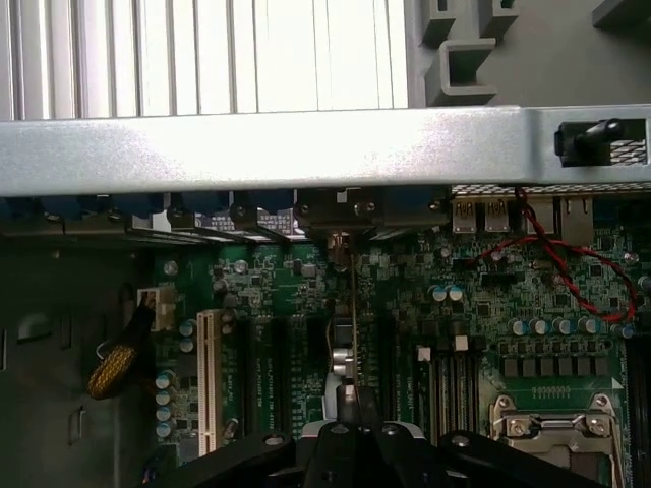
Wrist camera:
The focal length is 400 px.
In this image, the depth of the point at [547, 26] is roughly 251 mm.
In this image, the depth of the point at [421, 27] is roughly 248 mm.
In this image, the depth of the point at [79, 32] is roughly 264 mm.
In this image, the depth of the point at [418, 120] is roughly 85 mm.
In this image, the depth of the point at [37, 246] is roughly 154 mm.
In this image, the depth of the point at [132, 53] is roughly 262 mm.
